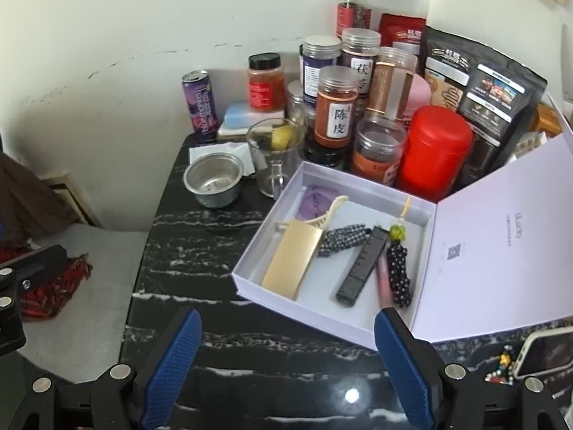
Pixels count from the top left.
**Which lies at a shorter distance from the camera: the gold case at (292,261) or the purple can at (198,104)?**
Pretty sure it's the gold case.

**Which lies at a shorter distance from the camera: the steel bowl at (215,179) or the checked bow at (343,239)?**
Pretty sure it's the checked bow.

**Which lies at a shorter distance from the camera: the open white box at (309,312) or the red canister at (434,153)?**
Pretty sure it's the open white box.

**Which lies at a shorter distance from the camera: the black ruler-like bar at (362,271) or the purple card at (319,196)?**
Pretty sure it's the black ruler-like bar.

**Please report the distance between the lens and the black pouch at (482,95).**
I'd say 36.5 cm.

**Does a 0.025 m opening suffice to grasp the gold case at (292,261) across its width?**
No.

